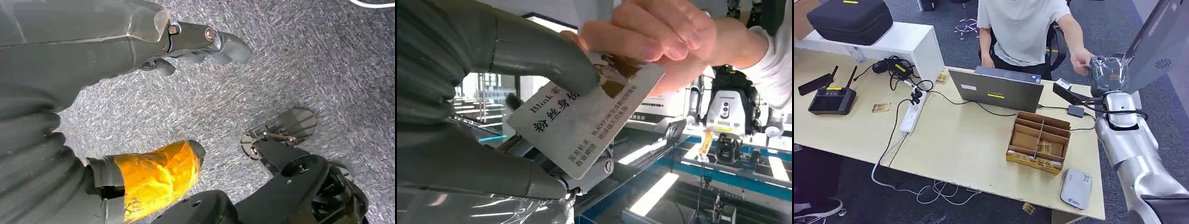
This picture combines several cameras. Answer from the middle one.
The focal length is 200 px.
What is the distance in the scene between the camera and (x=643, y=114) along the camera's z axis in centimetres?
803.8

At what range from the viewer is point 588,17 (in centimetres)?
119.6
